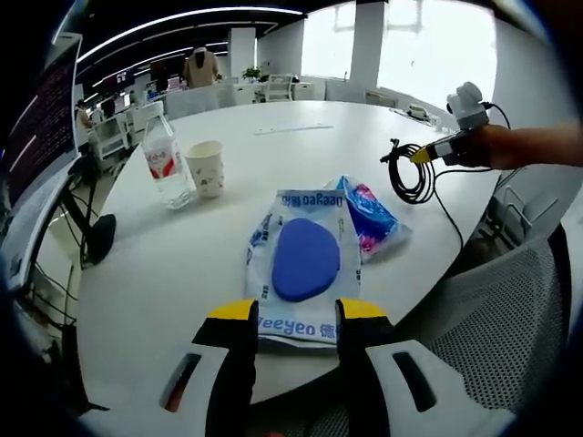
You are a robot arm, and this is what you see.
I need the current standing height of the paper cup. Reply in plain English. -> As it sits, the paper cup is 3.1 inches tall.
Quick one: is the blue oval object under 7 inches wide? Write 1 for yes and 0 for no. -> 1
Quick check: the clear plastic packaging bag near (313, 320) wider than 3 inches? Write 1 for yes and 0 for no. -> 1
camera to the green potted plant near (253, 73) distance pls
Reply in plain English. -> From the lens, the green potted plant near (253, 73) is about 110.5 inches away.
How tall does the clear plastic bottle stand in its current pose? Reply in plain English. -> As it sits, the clear plastic bottle is 6.4 inches tall.
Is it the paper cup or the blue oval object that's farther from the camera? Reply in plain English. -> Of the paper cup and the blue oval object, the more remote from the camera is the paper cup.
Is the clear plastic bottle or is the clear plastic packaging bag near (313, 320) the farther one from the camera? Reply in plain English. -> Looking at the clear plastic bottle and the clear plastic packaging bag near (313, 320), the one further back is the clear plastic bottle.
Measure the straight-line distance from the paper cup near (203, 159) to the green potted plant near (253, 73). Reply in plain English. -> Going straight from the paper cup near (203, 159) to the green potted plant near (253, 73) covers 146.8 inches.
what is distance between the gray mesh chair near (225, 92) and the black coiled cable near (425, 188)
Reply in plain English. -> Taking depth into account, the gray mesh chair near (225, 92) and the black coiled cable near (425, 188) are 45.4 inches apart.
